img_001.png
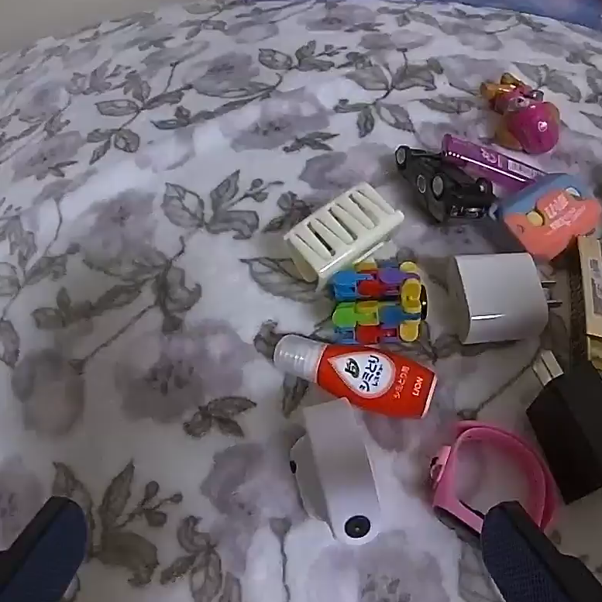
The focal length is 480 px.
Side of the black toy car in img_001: right.
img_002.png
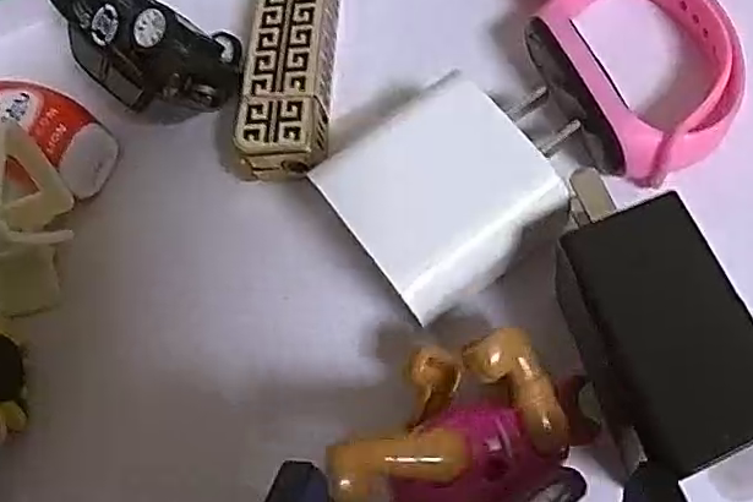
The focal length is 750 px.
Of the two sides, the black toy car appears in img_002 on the left.
